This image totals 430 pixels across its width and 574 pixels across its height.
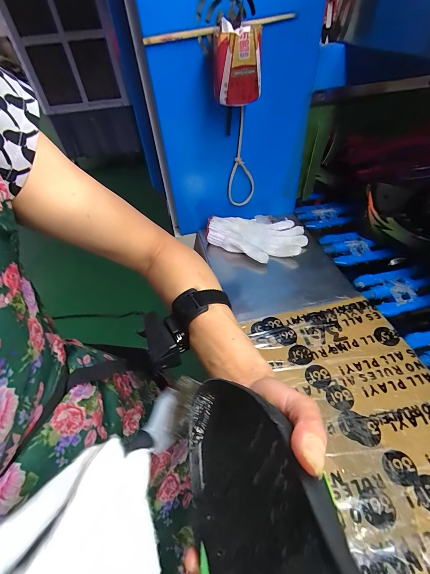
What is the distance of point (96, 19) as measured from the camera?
193.4 cm

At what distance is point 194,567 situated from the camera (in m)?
0.17

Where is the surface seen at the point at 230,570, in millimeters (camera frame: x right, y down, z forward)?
(9, 169, 166)

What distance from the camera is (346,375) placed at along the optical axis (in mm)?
378

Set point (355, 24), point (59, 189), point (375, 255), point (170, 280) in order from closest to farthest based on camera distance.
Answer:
point (59, 189) < point (170, 280) < point (355, 24) < point (375, 255)

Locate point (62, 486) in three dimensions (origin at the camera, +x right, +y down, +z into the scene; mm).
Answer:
(-89, 116, 161)

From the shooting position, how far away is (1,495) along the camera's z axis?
0.23 meters

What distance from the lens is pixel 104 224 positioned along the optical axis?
272mm

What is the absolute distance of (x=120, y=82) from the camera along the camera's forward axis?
214.3cm

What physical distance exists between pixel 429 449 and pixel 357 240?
1.395 feet

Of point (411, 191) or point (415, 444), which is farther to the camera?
point (411, 191)

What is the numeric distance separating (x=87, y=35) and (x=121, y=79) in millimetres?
333

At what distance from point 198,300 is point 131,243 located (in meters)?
0.10

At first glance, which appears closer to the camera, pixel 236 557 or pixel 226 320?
pixel 236 557

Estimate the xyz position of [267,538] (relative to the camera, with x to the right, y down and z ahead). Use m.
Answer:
(0.031, 0.147, 0.162)

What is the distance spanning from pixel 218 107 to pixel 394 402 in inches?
20.73

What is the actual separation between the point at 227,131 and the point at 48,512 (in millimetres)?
549

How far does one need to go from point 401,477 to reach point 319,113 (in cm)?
59.0

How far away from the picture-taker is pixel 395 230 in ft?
1.85

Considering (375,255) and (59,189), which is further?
(375,255)

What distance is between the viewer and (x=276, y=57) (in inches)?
18.76

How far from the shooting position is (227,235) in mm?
566

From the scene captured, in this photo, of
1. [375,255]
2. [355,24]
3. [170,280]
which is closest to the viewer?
[170,280]
